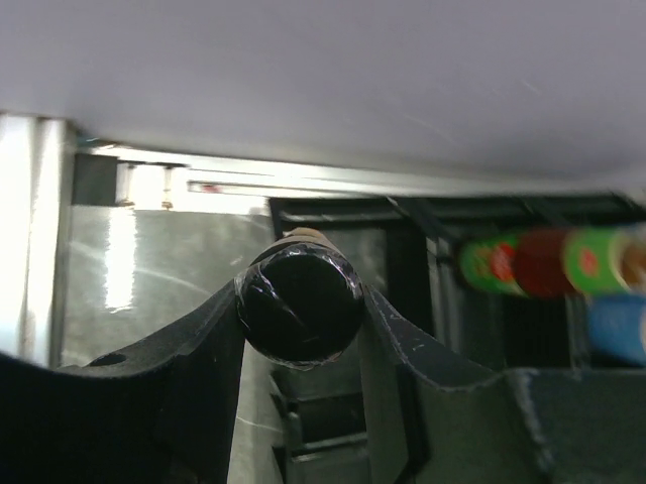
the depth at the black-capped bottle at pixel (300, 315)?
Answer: Roughly 12.7cm.
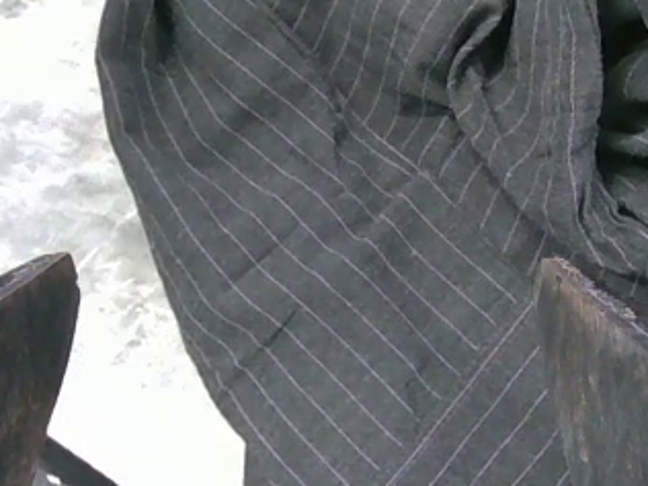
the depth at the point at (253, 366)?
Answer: Roughly 30.3cm.
